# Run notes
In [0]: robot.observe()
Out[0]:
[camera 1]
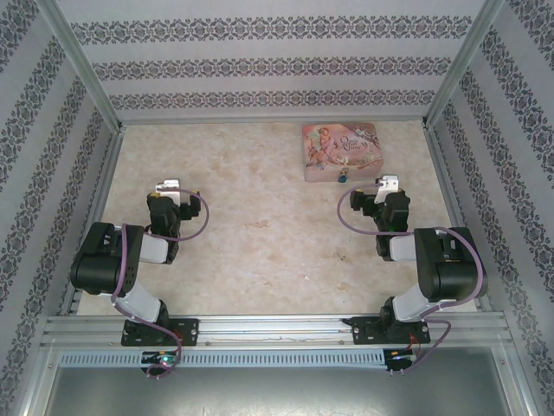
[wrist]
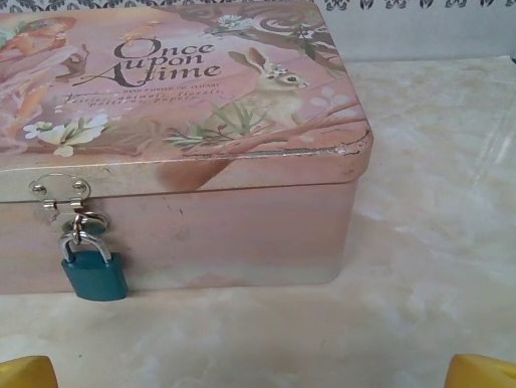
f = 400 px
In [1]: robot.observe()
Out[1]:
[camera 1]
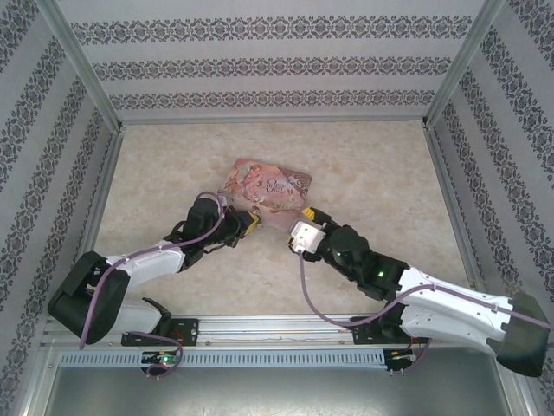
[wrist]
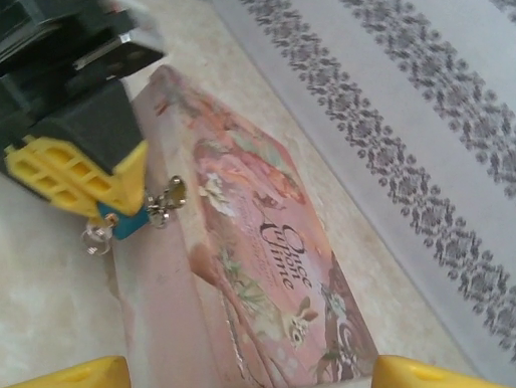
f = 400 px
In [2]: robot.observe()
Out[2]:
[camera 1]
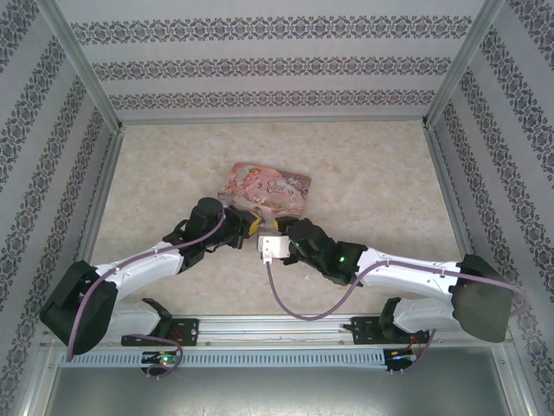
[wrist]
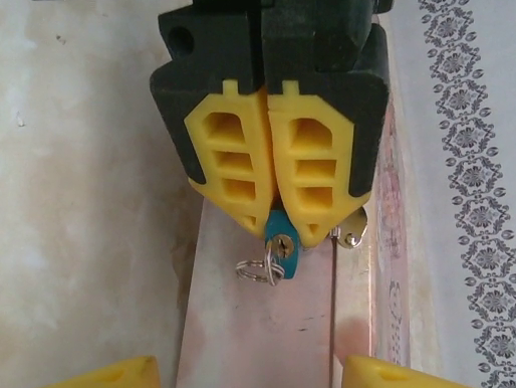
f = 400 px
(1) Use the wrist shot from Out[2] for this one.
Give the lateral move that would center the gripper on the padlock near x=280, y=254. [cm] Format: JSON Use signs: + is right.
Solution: {"right_cm": 1}
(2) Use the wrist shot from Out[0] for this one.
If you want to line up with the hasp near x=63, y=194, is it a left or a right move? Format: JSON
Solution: {"estimate": "left"}
